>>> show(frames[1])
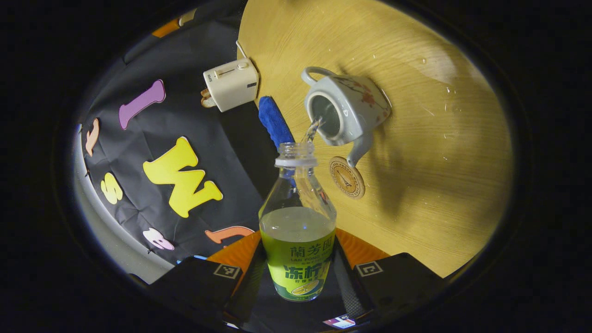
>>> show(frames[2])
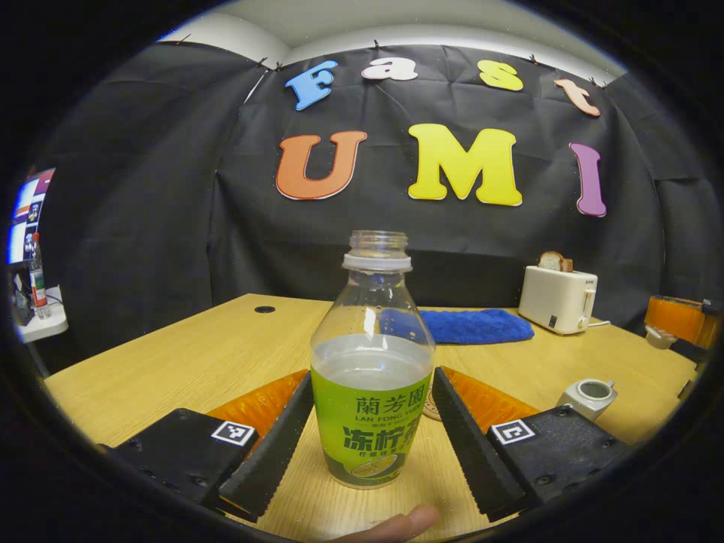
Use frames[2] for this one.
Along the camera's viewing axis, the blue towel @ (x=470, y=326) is 0.416m out.
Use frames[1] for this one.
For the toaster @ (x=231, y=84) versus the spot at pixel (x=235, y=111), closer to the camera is the toaster @ (x=231, y=84).
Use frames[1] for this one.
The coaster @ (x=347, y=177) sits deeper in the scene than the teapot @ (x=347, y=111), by 0.167m.
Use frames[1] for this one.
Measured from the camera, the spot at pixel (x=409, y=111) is 0.093m away.
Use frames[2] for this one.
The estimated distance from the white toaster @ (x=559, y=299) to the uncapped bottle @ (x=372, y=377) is 0.511m.
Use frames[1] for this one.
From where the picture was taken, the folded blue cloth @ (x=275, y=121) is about 0.426m away.
